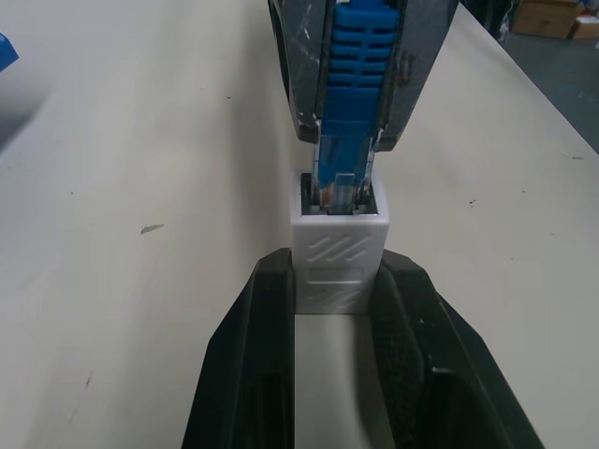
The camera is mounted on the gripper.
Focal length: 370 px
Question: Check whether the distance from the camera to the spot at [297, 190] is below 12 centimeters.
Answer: Yes.

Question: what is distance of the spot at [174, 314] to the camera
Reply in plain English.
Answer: The depth is 9.8 centimeters.

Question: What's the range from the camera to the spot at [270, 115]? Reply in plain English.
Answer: About 16.2 centimeters.

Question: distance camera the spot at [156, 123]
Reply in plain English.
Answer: That's 15.5 centimeters.

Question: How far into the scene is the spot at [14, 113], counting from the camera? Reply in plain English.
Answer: Maybe 15.9 centimeters.

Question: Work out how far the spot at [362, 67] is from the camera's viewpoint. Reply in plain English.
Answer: The depth is 6.2 centimeters.

